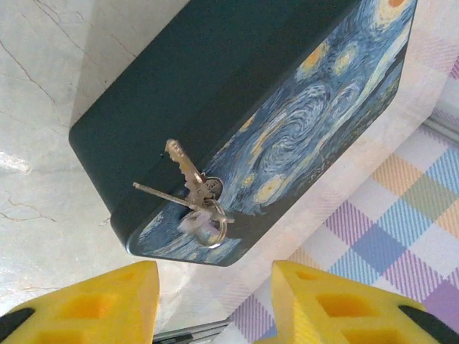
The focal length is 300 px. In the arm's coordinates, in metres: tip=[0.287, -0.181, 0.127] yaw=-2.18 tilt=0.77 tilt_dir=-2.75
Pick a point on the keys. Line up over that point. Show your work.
Keys: at (190, 189)
Spot straight below the gripper: (143, 190)
Error right in the picture ≈ 0.016 m
Error up in the picture ≈ -0.001 m
Picture right, in the arm's axes = (cos(yaw), sin(yaw)) = (cos(-2.18), sin(-2.18)) = (-0.572, -0.820)
Picture up, in the arm's axes = (-sin(yaw), cos(yaw)) = (0.820, -0.572)
Move = error right × picture right + error up × picture up = 0.016 × (-0.572, -0.820) + (-0.001) × (0.820, -0.572) = (-0.010, -0.013) m
New position = tip + move = (0.287, -0.181) + (-0.010, -0.013) = (0.277, -0.194) m
Length of the move = √((-0.010)² + (-0.013)²) = 0.016 m
Lined up before the move (within 0.02 m)? 0.016 < 0.02, so yes
